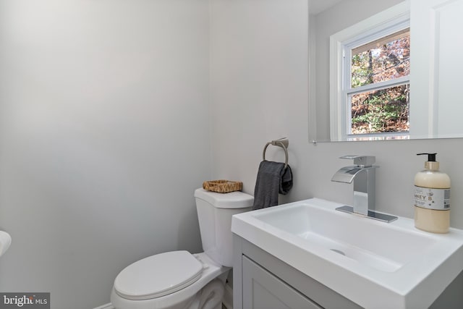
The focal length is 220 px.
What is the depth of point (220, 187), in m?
1.345
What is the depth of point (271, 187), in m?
1.035
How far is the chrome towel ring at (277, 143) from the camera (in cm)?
108.3
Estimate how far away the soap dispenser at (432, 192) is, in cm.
56.9
